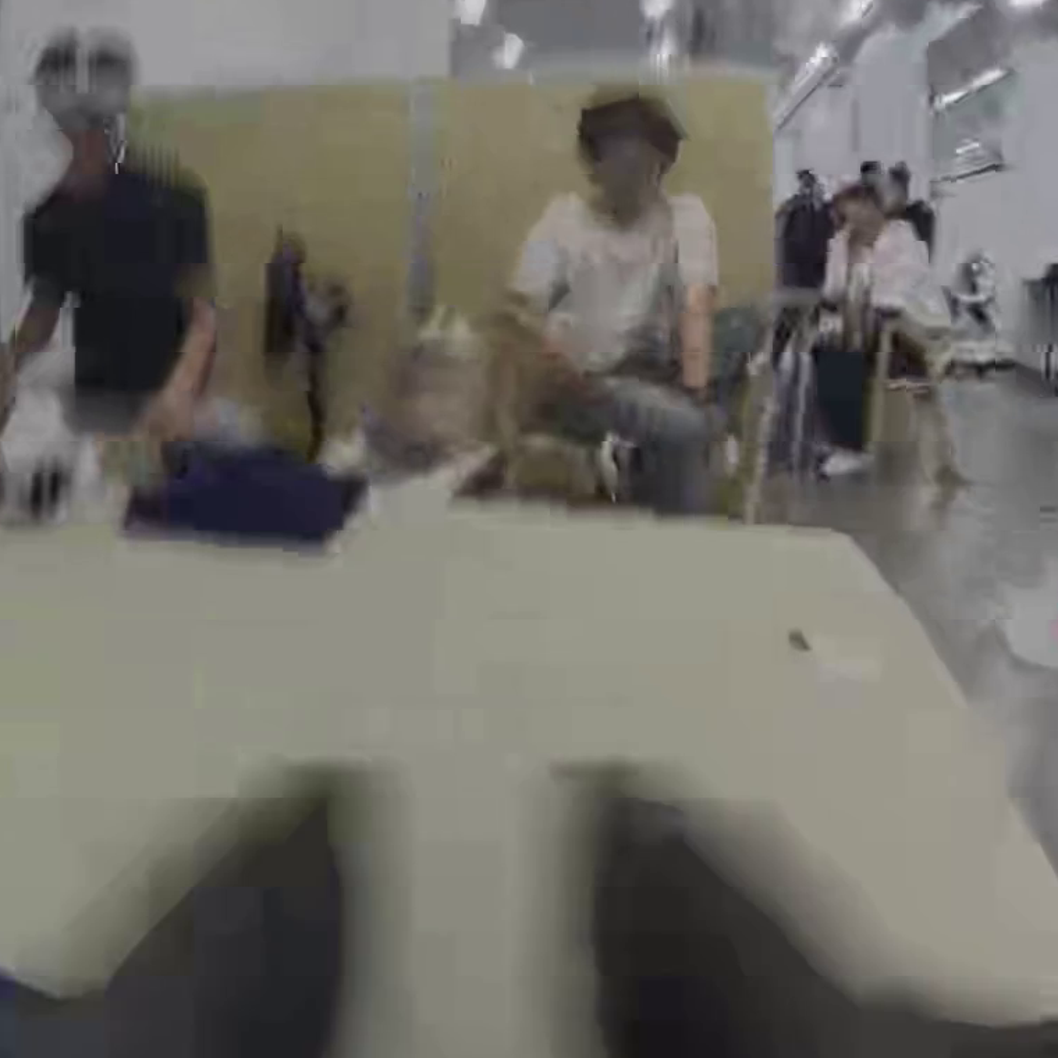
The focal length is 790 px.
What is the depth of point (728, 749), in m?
0.608
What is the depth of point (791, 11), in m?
6.130
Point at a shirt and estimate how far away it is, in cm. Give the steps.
Location: (604, 281)
Edges: (511, 282), (716, 284)
Size in pixels = √((716 − 511)² + (284 − 282)²) = 205 px
Real size ≈ 47.6 cm
Depth = focal length × real size ÷ size in pixels = 790 × 47.6 ÷ 205 = 183.4 cm
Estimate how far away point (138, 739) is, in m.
0.572
